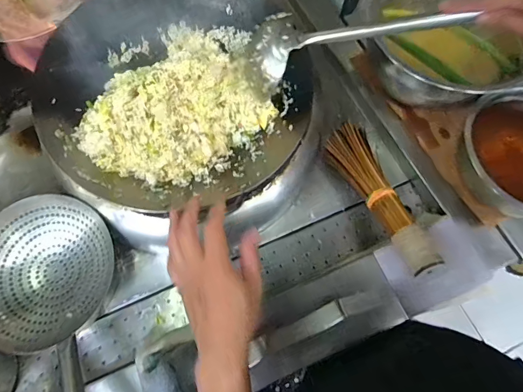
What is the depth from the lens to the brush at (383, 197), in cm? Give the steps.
Edges: (335, 129), (427, 273)
Physical size parallel to the image plane ~ 28.7 cm
Apparent size = sqrt((427 - 335)**2 + (273 - 129)**2) = 171 px
Focal length ~ 370 px
Distance from the camera = focal length * physical size / apparent size = 370 * 28.7 / 171 = 62.1 cm
